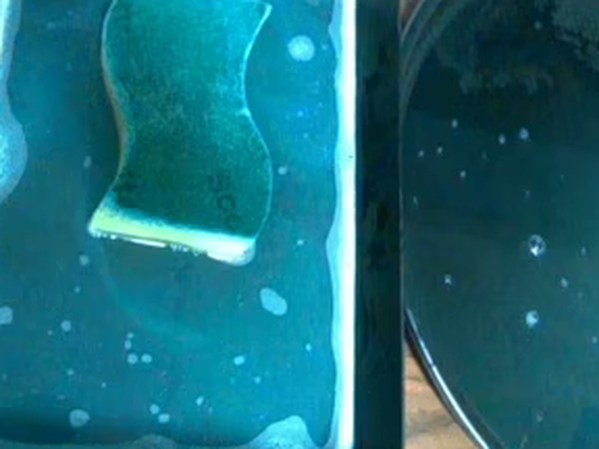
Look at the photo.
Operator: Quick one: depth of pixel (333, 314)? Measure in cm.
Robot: It's roughly 31 cm from the lens.
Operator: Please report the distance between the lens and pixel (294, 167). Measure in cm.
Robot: 32 cm or so.
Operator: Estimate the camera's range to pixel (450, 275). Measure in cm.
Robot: I'd say 34 cm.
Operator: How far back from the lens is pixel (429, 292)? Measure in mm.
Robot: Approximately 331 mm.
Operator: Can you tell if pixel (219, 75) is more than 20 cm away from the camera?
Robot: yes
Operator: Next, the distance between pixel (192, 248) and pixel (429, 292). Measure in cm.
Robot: I'd say 12 cm.
